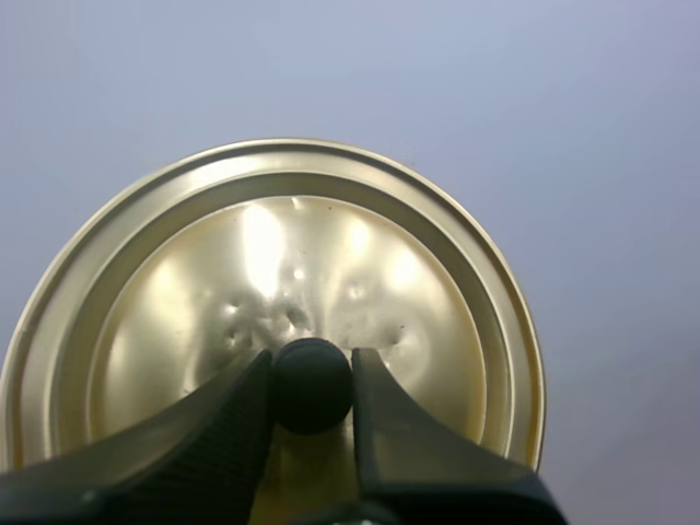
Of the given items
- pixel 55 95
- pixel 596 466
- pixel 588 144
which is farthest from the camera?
pixel 596 466

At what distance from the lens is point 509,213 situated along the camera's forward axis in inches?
13.80

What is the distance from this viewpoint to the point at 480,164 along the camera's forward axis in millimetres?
341

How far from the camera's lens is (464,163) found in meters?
0.34

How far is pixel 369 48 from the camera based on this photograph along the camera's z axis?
32.0 cm

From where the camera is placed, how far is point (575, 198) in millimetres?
354

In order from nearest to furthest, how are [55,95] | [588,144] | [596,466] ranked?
[55,95], [588,144], [596,466]

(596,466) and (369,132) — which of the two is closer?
(369,132)

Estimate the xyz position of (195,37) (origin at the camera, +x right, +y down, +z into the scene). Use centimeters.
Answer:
(-11.8, -16.3, 30.6)

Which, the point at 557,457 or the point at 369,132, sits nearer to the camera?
the point at 369,132

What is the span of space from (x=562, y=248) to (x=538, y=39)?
169 mm

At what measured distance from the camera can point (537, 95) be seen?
1.107 ft

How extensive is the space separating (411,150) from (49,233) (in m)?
0.28

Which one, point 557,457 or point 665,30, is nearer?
point 665,30

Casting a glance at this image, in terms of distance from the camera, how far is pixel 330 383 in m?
0.12

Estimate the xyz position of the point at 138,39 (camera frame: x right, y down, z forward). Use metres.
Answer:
(-0.158, -0.160, 0.303)

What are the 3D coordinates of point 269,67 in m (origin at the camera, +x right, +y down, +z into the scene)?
(-0.066, -0.144, 0.314)

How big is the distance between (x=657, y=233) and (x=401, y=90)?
0.25 meters

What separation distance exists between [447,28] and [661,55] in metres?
0.18

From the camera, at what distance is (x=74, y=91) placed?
0.30 m

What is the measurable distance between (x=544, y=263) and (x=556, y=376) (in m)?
0.11

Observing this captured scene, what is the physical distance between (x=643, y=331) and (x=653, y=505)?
0.18m

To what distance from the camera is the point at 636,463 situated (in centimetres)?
40.2
